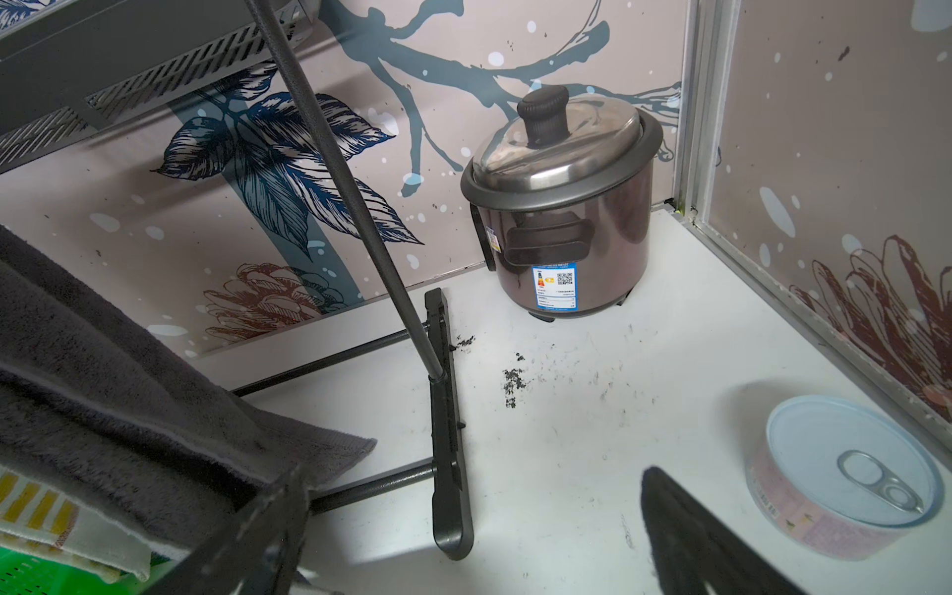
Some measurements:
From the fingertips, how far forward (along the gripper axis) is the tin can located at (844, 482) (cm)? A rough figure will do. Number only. 7
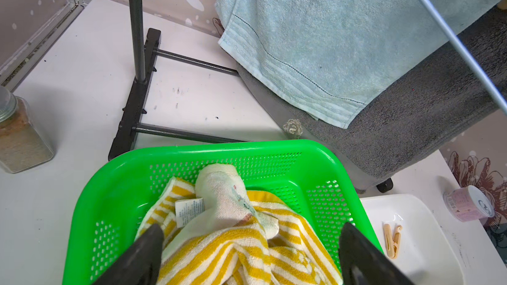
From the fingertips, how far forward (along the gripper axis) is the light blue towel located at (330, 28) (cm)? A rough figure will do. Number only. 26
